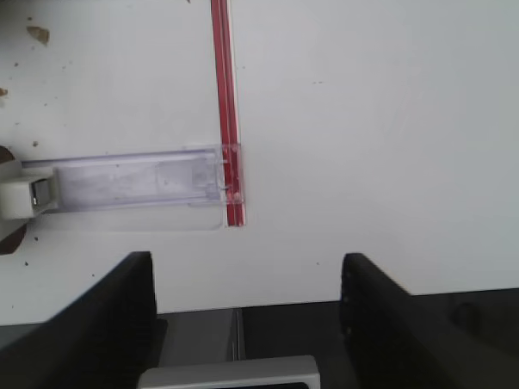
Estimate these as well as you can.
Give me the side offset to the patties @ x=3, y=242, measured from the fingertips. No need to be exact. Don't use digits.
Answer:
left by thirteen centimetres
Teleop check — nudging the hand 8 centimetres forward, would it still be short of the patties @ x=3, y=242? Yes or no?
Answer:
yes
